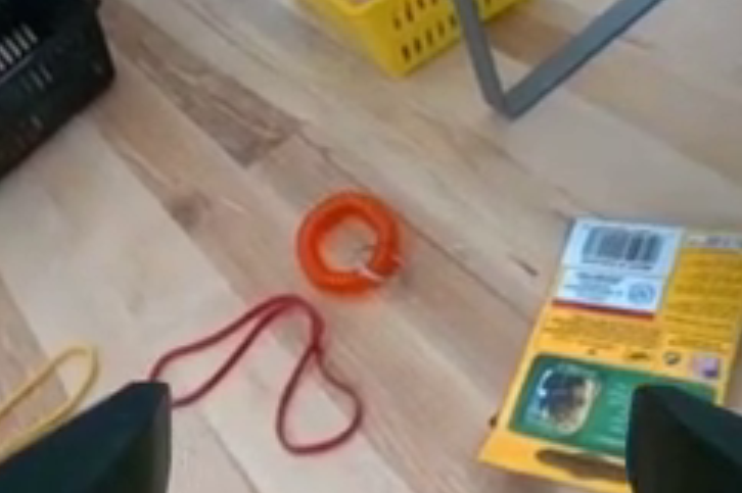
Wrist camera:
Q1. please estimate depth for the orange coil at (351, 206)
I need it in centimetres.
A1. 45.4 cm, roughly.

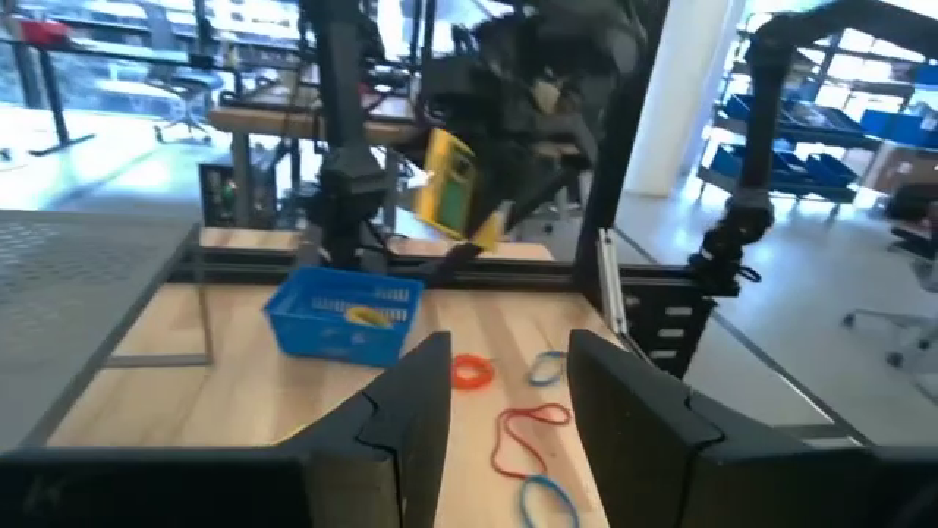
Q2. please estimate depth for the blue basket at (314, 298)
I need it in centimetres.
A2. 58.1 cm, roughly.

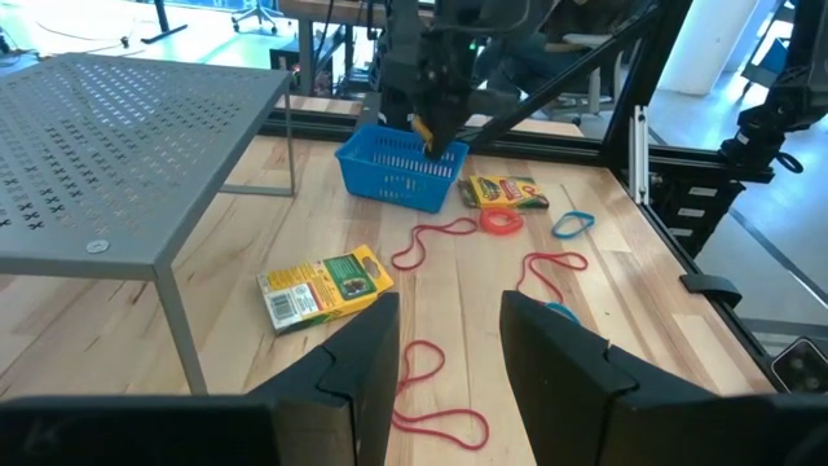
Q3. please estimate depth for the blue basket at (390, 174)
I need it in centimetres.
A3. 51.5 cm, roughly.

